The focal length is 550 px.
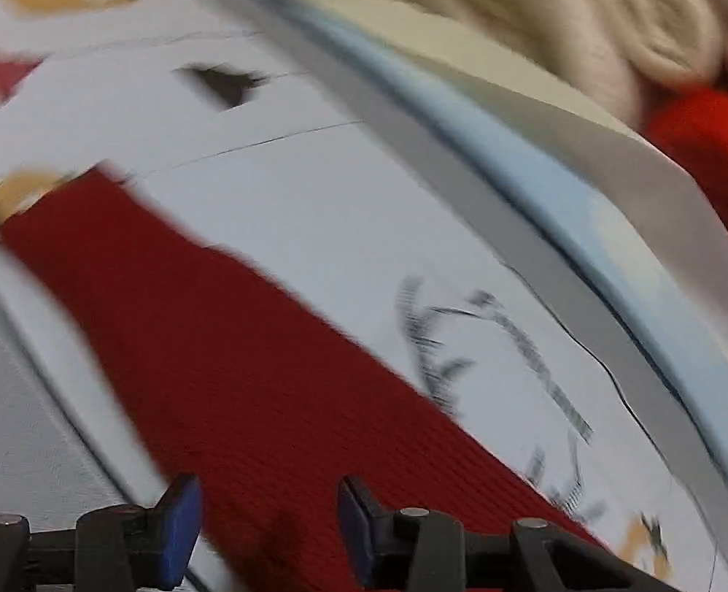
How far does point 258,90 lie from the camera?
15.12 inches

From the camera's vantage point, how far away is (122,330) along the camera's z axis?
21.0 cm

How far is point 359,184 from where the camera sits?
366 millimetres

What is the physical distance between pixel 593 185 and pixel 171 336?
1.515 feet

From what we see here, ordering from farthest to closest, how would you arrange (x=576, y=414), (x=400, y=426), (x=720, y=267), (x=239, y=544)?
(x=720, y=267) → (x=576, y=414) → (x=400, y=426) → (x=239, y=544)

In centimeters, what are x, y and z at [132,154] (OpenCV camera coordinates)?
(-12.8, -8.3, 28.0)

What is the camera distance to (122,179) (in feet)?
0.871

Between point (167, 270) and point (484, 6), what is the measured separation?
0.552 meters

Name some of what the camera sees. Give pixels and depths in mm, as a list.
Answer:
- white printed sheet (289, 195): 323 mm

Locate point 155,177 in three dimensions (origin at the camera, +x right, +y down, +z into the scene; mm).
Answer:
(-112, -67, 278)

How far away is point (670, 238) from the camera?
52.0 cm

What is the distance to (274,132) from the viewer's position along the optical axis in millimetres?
357

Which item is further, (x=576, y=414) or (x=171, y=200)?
(x=576, y=414)

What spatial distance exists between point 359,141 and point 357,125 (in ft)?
0.071

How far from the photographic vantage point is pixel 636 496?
1.062 ft

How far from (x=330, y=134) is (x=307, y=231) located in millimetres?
115

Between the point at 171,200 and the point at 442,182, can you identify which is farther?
the point at 442,182

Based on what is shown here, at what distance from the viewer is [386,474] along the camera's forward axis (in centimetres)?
22.2
